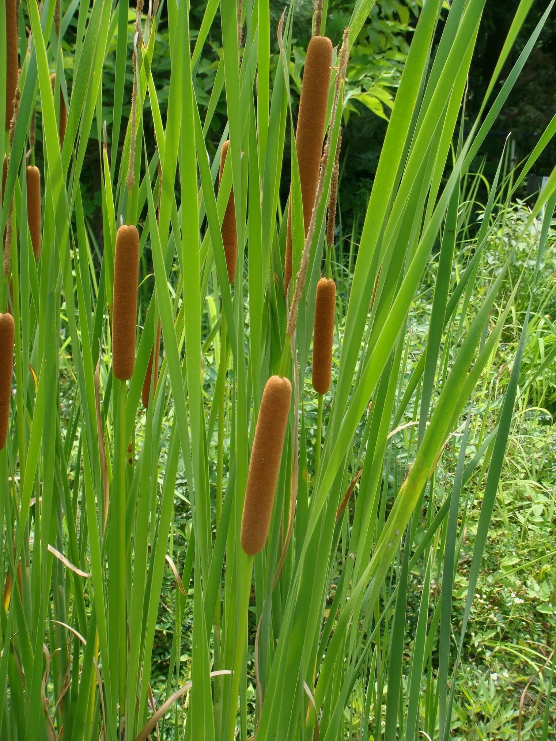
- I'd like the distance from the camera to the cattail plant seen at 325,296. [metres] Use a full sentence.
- Measured from the camera, the cattail plant seen at 325,296 is 1.214 m away.
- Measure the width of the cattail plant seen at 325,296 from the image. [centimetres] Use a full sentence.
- For the cattail plant seen at 325,296, the width is 2.0 cm.
